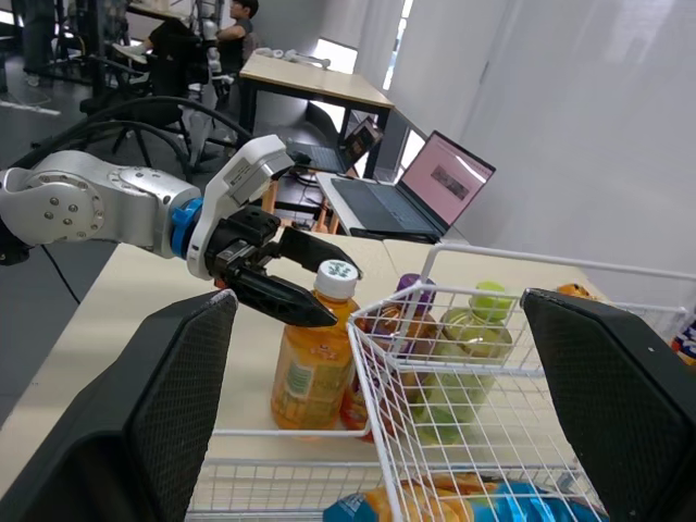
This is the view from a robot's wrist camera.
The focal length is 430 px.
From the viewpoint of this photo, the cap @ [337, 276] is three hundred six millimetres away.
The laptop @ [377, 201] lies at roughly one thousand two hundred fifty-six millimetres from the camera.
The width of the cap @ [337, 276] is twenty-nine millimetres.
